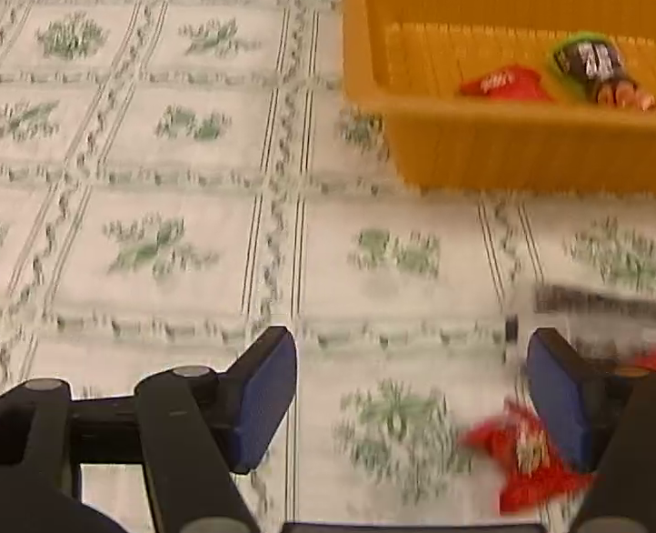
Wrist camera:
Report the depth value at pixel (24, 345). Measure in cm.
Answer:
24.7 cm
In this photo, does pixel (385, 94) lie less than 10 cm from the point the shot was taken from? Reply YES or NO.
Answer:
NO
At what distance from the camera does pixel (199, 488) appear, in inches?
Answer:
2.9 in
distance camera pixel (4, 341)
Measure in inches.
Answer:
9.7 in
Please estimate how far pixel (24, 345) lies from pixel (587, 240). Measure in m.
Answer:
0.245 m
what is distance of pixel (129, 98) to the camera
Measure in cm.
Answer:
35.7 cm
